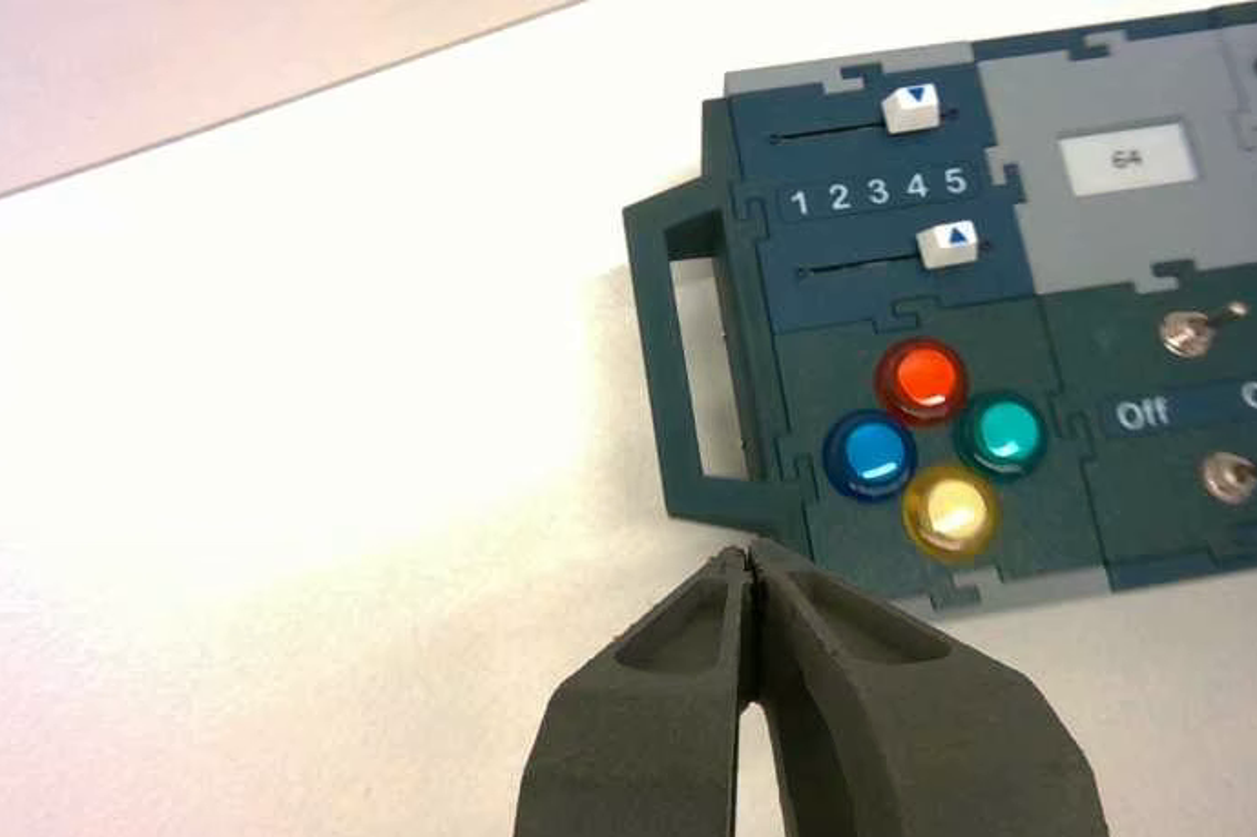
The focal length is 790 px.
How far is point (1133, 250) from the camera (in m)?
0.294
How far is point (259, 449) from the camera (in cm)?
37.1
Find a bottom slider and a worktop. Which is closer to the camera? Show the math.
Bottom slider: at (947, 245), depth ≈ 27.8 cm
Worktop: at (287, 549), depth ≈ 36.0 cm
Depths: 27.8 < 36.0
Answer: bottom slider
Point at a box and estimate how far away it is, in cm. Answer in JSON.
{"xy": [1017, 456], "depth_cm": 27.0}
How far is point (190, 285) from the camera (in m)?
0.389
